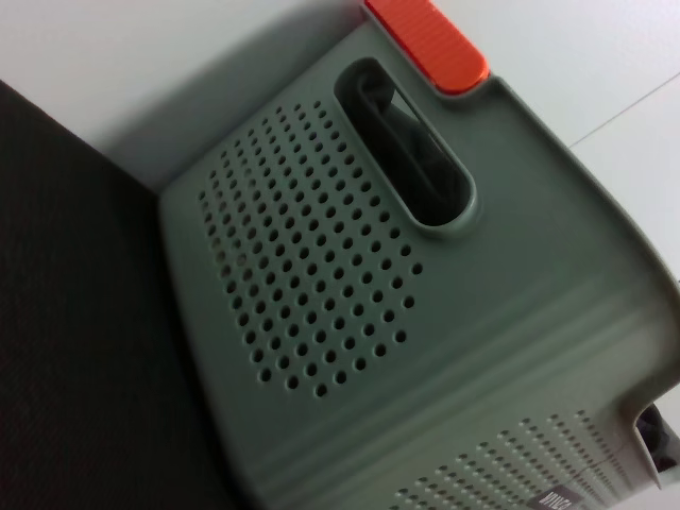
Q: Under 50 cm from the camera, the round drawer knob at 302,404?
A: not in frame
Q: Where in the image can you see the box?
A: 320,276
